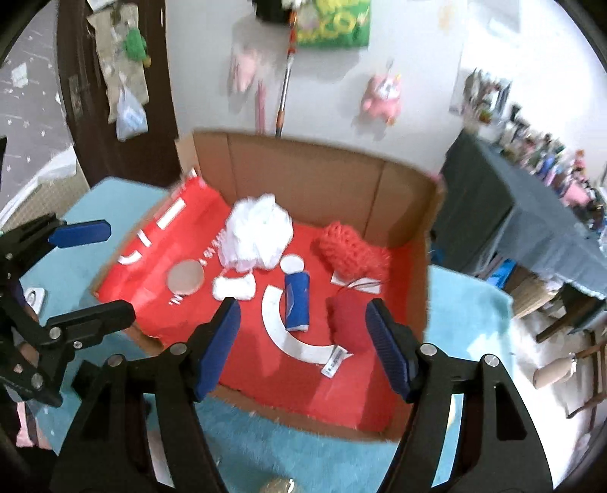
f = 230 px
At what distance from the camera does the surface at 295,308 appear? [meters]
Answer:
0.251 m
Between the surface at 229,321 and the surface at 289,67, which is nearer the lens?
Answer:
the surface at 229,321
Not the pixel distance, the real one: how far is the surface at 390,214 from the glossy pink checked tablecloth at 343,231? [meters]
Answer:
glossy pink checked tablecloth not visible
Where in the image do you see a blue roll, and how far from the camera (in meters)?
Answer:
297,303, 0.254 m
